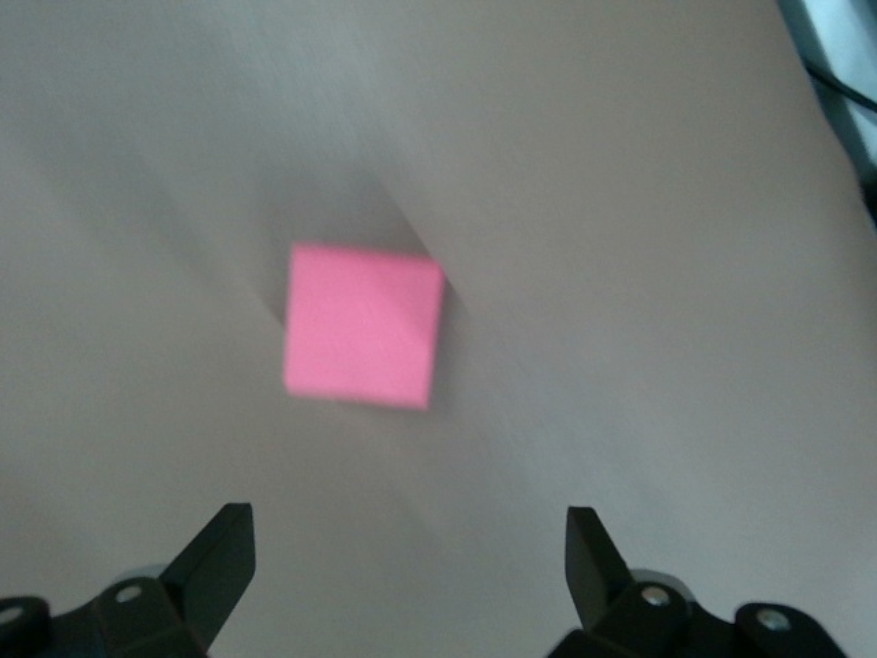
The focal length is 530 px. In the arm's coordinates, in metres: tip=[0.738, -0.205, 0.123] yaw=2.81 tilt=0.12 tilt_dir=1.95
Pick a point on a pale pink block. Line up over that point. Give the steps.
Pale pink block: pixel (363, 309)
Spot straight below the gripper: (405, 408)
Gap right in the picture ≈ -0.015 m
Gap up in the picture ≈ 0.062 m
Picture right, in the arm's axes = (cos(yaw), sin(yaw)) = (cos(2.81), sin(2.81)) = (-0.946, 0.326)
Picture up, in the arm's axes = (-sin(yaw), cos(yaw)) = (-0.326, -0.946)
Move = gap right × picture right + gap up × picture up = -0.015 × (-0.946, 0.326) + 0.062 × (-0.326, -0.946) = (-0.006, -0.064) m
New position = tip + move = (0.738, -0.205) + (-0.006, -0.064) = (0.732, -0.269) m
Length of the move = √((-0.006)² + (-0.064)²) = 0.064 m
Lined up before moving (within 0.02 m)? 0.064 ≥ 0.02, so no
